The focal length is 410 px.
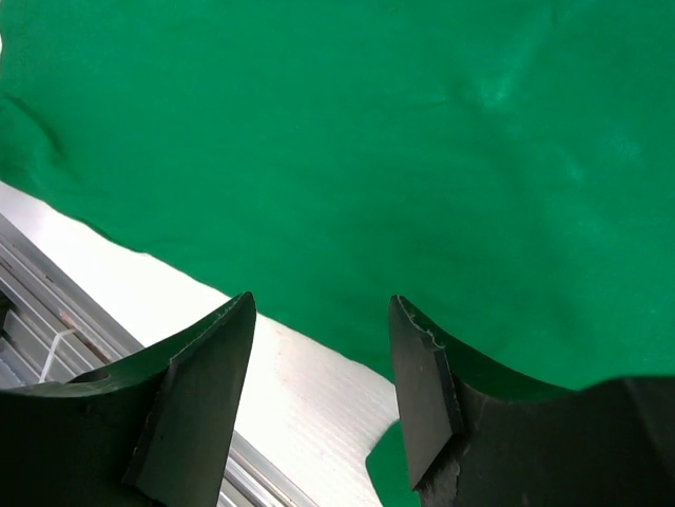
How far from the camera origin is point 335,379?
0.23m

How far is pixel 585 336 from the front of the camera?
181 millimetres

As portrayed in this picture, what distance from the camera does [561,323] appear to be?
7.24 inches

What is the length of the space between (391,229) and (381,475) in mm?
133

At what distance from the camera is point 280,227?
23.4cm

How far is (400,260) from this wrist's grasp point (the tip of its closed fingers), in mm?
72

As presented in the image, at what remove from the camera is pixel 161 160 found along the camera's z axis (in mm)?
262

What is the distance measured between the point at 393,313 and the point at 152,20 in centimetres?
24.1

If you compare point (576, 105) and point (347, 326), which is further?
point (347, 326)

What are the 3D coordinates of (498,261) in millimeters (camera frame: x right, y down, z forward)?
(75, 1, 191)

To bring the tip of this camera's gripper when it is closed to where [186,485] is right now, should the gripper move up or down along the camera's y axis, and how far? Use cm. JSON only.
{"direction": "down", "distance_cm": 3.0}

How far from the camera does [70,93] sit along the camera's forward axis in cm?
28.8

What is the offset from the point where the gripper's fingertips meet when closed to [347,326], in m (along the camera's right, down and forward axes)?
(0.012, 0.020, 0.075)

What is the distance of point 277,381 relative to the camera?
246mm

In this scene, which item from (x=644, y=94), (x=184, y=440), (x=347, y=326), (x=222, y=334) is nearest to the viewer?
(x=184, y=440)

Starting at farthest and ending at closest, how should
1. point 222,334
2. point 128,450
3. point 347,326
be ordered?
point 347,326, point 222,334, point 128,450

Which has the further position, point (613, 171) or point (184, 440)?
point (613, 171)

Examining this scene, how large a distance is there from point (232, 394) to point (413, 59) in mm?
169

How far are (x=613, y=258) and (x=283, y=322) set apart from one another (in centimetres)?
16.7

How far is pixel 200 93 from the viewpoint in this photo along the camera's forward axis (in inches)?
9.66

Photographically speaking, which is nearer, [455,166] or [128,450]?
[128,450]

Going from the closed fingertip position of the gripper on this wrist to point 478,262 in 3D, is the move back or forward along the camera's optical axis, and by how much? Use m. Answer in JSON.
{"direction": "forward", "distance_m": 0.045}

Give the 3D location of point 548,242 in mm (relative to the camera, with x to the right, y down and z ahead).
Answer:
(94, -8, 182)

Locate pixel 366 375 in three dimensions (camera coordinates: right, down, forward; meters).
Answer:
(0.016, 0.063, 0.224)

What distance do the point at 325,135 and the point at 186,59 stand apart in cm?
10.5

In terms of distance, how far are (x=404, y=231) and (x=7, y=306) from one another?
34.7 centimetres

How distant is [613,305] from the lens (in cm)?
17.5
